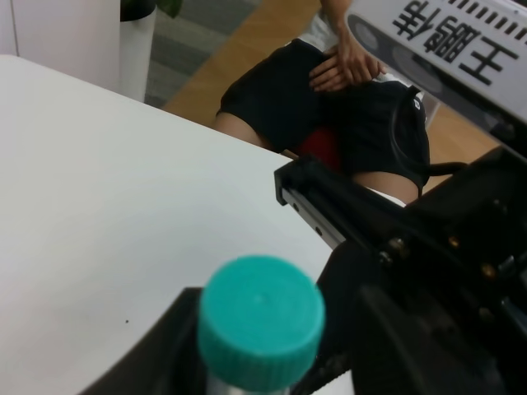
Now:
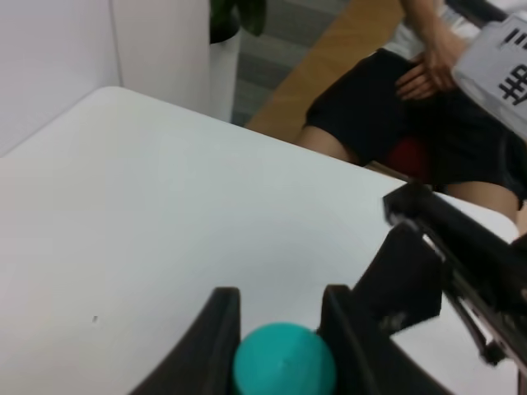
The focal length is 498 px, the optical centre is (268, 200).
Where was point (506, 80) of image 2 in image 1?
[400, 16]
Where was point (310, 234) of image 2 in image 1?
[219, 212]
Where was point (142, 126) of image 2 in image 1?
[36, 94]
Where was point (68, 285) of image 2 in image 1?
out of view
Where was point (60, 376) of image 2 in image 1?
out of view
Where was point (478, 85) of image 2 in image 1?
[372, 23]
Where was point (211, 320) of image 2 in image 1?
on the gripper
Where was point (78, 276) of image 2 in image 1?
out of view
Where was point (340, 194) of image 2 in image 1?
[251, 173]
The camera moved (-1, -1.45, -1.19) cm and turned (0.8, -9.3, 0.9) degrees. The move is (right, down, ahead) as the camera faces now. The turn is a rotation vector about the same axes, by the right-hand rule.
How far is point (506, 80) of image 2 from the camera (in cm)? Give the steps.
Same point in image 1: (400, 16)
Lens distortion: small
Without the rotation = (400, 16) rotated by (-0.8, 9.3, -0.9) degrees = (487, 11)
Parallax in y = 11 - 80 = -69 px
Pixels from centre = 11 - 200 = -189 px
Depth = (focal length × move down - pixels from centre × move ahead) / parallax = (498 × (-1.45) - (-189) × (-1.19)) / (-69) = (-722.1 - 224.91) / (-69) = -947.01 / (-69) = 13.7 cm
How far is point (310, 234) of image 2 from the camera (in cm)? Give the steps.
Same point in image 1: (219, 212)
Lens distortion: small
Without the rotation = (219, 212) rotated by (-0.8, 9.3, -0.9) degrees = (300, 219)
Parallax in y = 219 - 234 = -15 px
Pixels from centre = 219 - 200 = 19 px
Depth = (focal length × move down - pixels from centre × move ahead) / parallax = (498 × (-1.45) - 19 × (-1.19)) / (-15) = (-722.1 - (-22.61)) / (-15) = -699.49 / (-15) = 46.6 cm
